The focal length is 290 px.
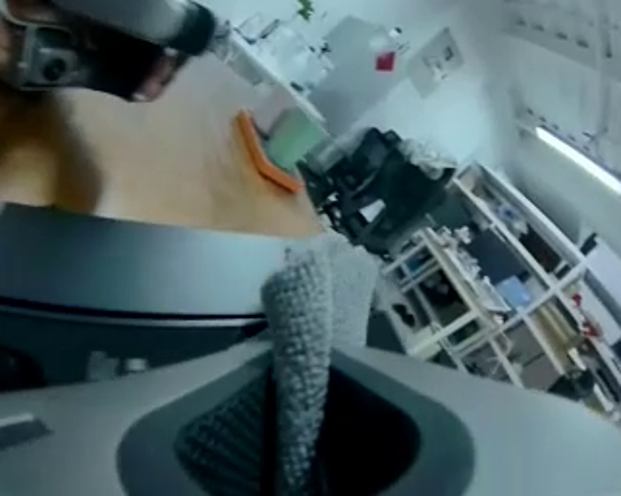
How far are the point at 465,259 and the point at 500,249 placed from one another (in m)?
0.381

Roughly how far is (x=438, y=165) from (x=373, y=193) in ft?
1.502

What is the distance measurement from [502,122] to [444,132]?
101.6cm

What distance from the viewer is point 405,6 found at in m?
1.941

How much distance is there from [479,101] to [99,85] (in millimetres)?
3829

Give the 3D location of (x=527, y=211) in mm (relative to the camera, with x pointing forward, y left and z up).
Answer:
(3048, -2607, 349)

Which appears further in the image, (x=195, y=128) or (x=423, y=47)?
(x=423, y=47)

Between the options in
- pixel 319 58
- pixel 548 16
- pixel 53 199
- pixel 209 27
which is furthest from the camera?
pixel 548 16

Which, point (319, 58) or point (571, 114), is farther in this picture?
point (571, 114)

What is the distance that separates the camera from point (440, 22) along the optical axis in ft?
6.903

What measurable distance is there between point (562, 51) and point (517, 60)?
0.866 metres

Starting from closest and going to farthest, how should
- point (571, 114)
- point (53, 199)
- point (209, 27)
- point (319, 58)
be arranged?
point (209, 27) < point (53, 199) < point (319, 58) < point (571, 114)

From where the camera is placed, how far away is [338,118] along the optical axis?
2.203 meters

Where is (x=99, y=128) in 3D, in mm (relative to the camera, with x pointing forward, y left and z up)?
(190, 171, 90)

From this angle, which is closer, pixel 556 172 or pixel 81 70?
pixel 81 70

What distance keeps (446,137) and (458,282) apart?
70.57 inches

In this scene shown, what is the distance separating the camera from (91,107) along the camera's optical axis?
0.192m

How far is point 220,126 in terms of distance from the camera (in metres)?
0.390

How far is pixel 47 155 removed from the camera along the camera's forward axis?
0.139 metres

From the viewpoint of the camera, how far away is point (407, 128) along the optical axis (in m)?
2.903

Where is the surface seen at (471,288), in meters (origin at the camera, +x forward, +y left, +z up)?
(2.420, -1.403, -0.389)

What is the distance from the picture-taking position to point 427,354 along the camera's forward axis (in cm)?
244.9

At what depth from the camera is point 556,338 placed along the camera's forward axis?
243.9cm
